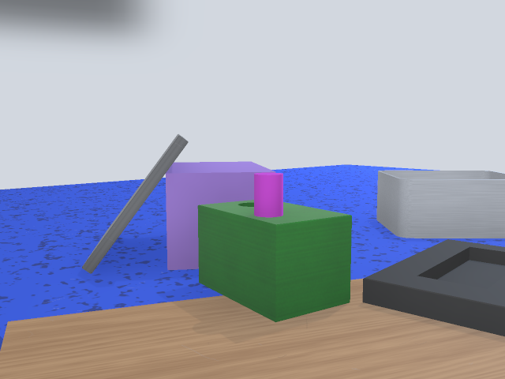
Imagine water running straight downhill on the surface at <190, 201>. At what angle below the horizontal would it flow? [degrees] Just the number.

90

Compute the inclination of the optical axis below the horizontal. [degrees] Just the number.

7

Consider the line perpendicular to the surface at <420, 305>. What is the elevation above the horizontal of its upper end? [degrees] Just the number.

0

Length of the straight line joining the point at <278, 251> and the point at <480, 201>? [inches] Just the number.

9.9

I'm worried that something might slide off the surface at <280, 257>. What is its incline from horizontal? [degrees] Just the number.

90

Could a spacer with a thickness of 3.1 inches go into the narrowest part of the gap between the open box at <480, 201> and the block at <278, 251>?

Yep.

